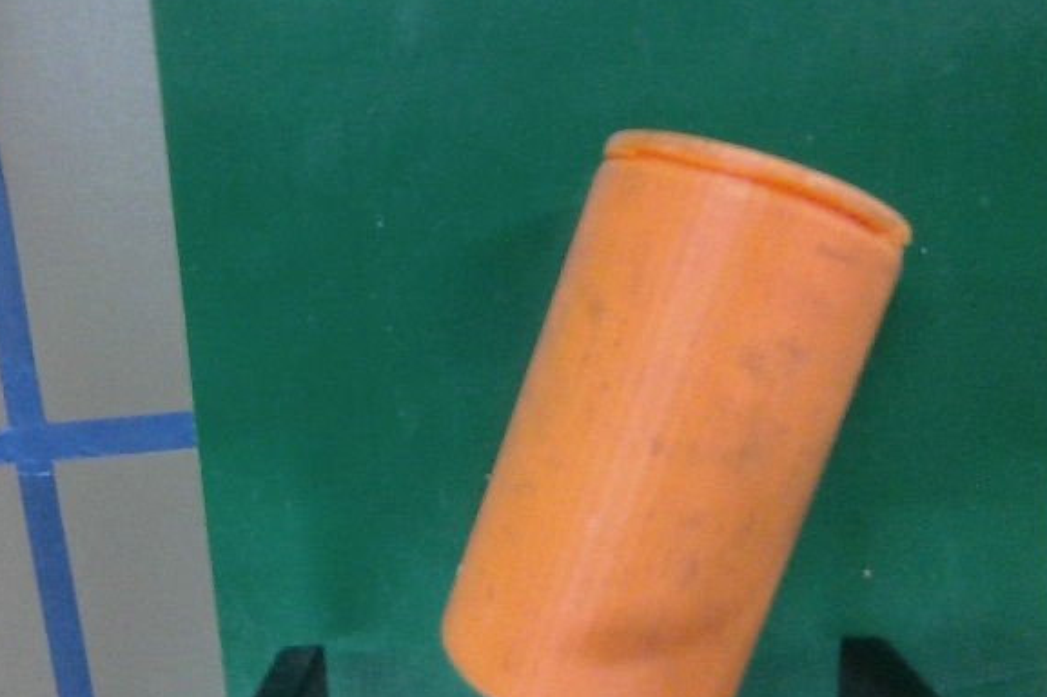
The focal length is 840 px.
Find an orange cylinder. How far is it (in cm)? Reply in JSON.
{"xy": [726, 280], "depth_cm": 11.2}
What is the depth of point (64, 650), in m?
0.231
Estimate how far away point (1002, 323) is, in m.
0.143
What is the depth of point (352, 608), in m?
0.152
